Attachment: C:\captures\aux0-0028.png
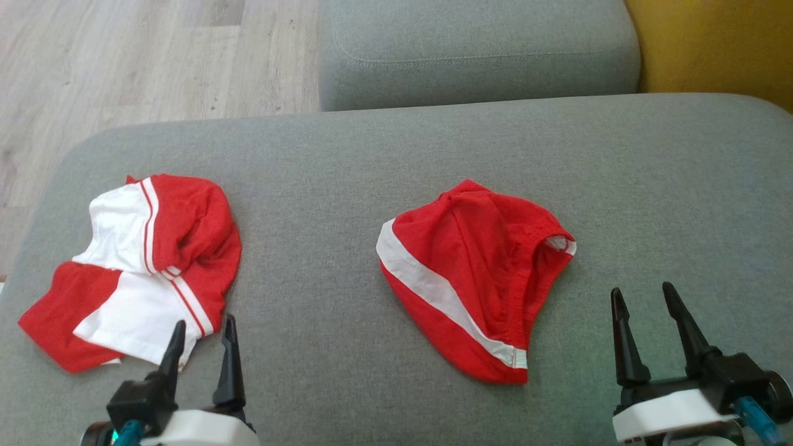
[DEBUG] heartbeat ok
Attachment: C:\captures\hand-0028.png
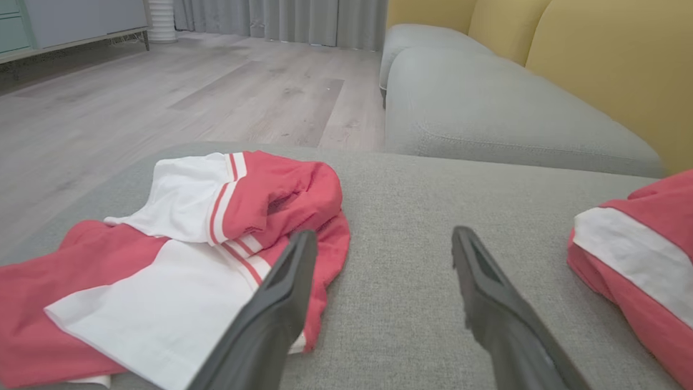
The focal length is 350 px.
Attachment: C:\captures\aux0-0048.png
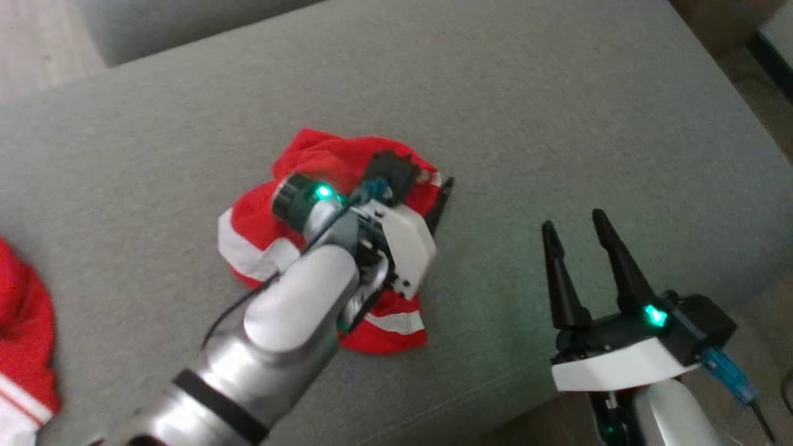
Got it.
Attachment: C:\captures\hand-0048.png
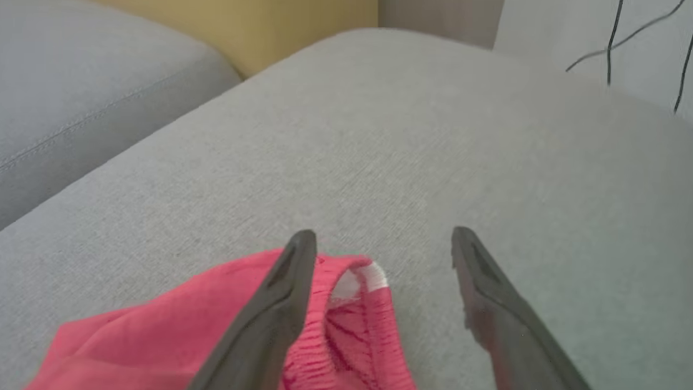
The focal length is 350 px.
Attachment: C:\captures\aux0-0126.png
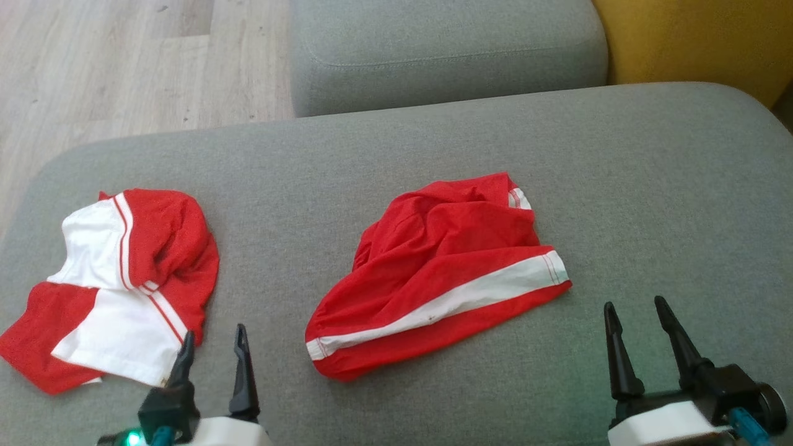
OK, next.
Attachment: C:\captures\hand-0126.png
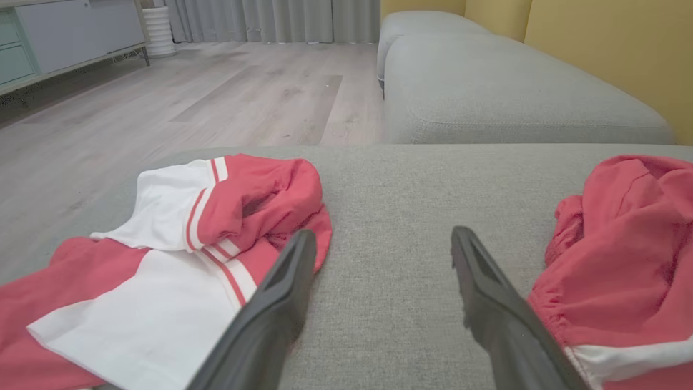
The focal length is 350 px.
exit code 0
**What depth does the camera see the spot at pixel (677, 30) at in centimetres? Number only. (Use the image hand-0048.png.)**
56.9

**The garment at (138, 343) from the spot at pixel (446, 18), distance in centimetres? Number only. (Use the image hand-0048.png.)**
72.2

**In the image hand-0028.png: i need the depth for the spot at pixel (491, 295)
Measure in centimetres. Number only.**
7.4

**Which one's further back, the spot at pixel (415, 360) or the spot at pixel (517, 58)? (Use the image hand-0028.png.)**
spot at pixel (517, 58)

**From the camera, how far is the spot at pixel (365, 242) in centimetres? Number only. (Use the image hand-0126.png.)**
28.3

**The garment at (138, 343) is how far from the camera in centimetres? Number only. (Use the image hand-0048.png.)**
15.7

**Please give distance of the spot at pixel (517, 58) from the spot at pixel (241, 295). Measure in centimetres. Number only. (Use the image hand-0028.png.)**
179.0

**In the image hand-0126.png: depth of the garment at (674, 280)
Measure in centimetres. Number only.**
18.0

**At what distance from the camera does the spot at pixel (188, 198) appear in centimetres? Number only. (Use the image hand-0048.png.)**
27.4

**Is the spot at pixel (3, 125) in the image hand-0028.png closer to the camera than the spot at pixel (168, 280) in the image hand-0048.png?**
no

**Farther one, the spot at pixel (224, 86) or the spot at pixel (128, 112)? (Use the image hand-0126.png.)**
spot at pixel (224, 86)

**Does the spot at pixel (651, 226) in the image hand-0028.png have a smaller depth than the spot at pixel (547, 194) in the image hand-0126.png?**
yes

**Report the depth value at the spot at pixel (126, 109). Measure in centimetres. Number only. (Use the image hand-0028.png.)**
163.7

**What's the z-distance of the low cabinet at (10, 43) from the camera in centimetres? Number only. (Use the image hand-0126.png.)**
171.9

